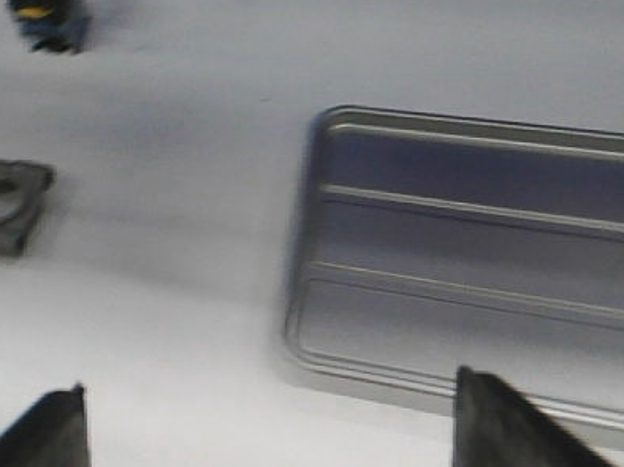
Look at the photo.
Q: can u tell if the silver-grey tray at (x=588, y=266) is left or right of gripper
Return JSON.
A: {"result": "right"}
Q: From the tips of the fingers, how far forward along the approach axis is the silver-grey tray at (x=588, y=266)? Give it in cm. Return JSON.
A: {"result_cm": 22.8}
